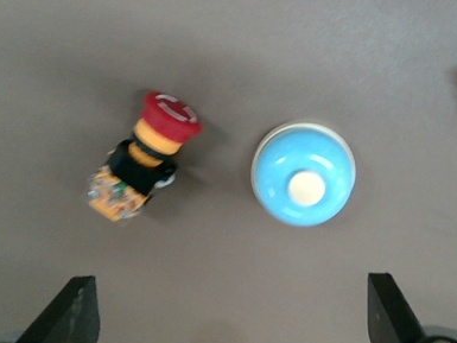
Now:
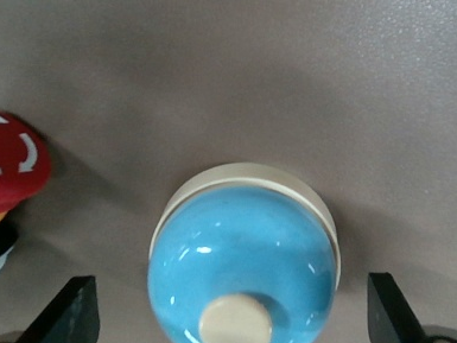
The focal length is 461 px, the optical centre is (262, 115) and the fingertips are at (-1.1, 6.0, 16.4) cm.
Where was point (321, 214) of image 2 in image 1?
[341, 141]
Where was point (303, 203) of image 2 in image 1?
[331, 135]
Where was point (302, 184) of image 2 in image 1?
[329, 128]
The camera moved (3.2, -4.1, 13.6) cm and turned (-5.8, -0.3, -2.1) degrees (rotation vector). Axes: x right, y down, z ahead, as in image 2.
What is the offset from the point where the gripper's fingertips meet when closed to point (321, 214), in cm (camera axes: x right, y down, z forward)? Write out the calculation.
Same point in image 1: (341, 141)
Lens distortion: small
With the camera's turn undone = (341, 141) rotated by (5.8, 0.3, 2.1) degrees = (343, 97)
Disparity in y = 97 - 214 = -117 px
Pixels from centre = 97 - 115 = -18 px
Depth = (focal length × move down - pixels from centre × move ahead) / disparity = (461 × (-4.1) - (-18) × 13.6) / (-117) = (-1890.1 - (-244.8)) / (-117) = -1645.3 / (-117) = 14.1 cm
Right of the camera = (x - centre x) × depth / focal length = (321 - 262) × 14.1 / 461 = 1.8 cm
Down from the camera = (y - centre y) × depth / focal length = (214 - 115) × 14.1 / 461 = 3.0 cm
Offset = (right, down, depth) - fingertips = (1.8, 3.0, 14.1) - (-1.1, 6.0, 16.4) = (2.9, -3.0, -2.3) cm
Between the fingers? no
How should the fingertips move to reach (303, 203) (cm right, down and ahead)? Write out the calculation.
Same point in image 1: (331, 135)
Lens distortion: small
With the camera's turn undone = (331, 135) rotated by (5.8, 0.3, 2.1) degrees = (334, 91)
Disparity in y = 91 - 203 = -112 px
Pixels from centre = 91 - 115 = -24 px
Depth = (focal length × move down - pixels from centre × move ahead) / disparity = (461 × (-4.1) - (-24) × 13.6) / (-112) = (-1890.1 - (-326.4)) / (-112) = -1563.7 / (-112) = 14.0 cm
Right of the camera = (x - centre x) × depth / focal length = (303 - 262) × 14.0 / 461 = 1.2 cm
Down from the camera = (y - centre y) × depth / focal length = (203 - 115) × 14.0 / 461 = 2.7 cm
Offset = (right, down, depth) - fingertips = (1.2, 2.7, 14.0) - (-1.1, 6.0, 16.4) = (2.3, -3.3, -2.4) cm
Between the fingers? no
